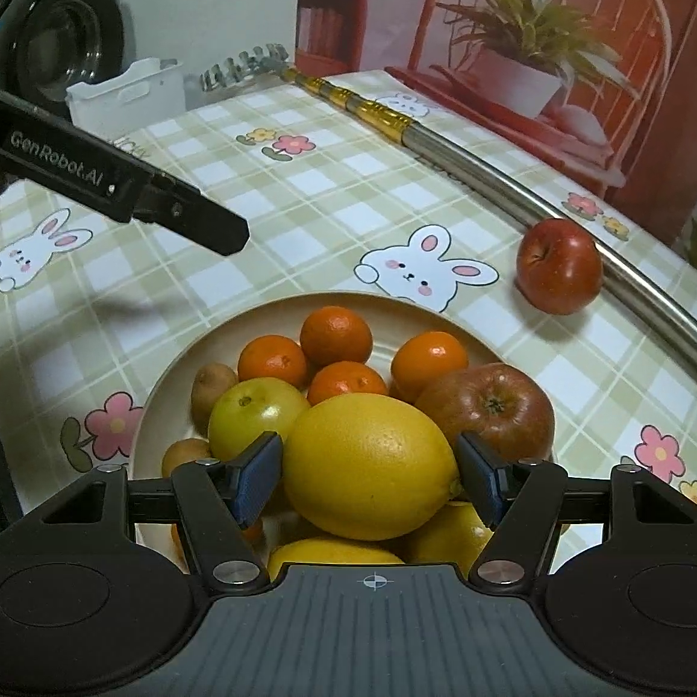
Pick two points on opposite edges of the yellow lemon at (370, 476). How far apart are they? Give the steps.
Real span ≈ 4.5 cm
Edge pixels: (370, 393), (370, 540)
Span in the image = 540 − 393 = 147 px
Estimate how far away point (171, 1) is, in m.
1.037
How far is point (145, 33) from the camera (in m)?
1.107
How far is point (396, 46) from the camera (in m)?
0.694
